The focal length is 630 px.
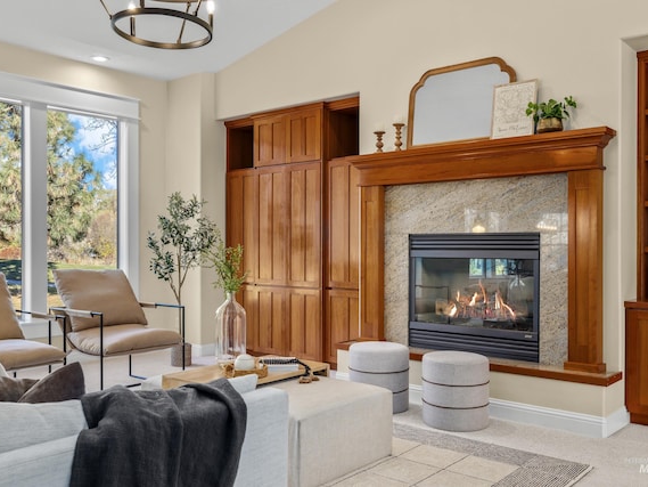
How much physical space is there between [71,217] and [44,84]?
125 cm

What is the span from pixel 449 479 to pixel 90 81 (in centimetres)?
500

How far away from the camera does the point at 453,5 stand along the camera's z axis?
472 cm

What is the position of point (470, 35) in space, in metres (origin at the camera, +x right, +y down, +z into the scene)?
(1.08, -1.52, 4.63)

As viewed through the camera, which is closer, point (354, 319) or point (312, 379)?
point (312, 379)

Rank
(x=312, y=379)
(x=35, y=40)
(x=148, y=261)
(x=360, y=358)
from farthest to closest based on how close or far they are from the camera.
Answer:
(x=148, y=261) → (x=35, y=40) → (x=360, y=358) → (x=312, y=379)

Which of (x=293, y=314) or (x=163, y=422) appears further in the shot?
(x=293, y=314)

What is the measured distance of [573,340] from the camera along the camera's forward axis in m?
4.04

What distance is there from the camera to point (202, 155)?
6492mm

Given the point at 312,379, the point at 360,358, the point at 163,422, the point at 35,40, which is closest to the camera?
the point at 163,422

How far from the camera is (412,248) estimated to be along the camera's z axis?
492 centimetres

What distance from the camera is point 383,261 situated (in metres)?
5.06

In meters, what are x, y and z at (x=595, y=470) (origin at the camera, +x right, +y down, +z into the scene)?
(1.41, 1.18, 3.29)

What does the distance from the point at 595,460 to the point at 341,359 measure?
2129 millimetres

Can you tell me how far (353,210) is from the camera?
5526mm

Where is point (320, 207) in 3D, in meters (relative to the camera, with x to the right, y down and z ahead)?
(-0.03, -0.33, 5.74)

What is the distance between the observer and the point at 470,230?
15.1ft

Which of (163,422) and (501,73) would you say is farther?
(501,73)

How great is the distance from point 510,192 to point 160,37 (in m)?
3.38

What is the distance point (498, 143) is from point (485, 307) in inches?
47.0

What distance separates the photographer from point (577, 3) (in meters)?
4.14

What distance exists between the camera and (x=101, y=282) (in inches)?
209

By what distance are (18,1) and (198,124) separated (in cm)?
205
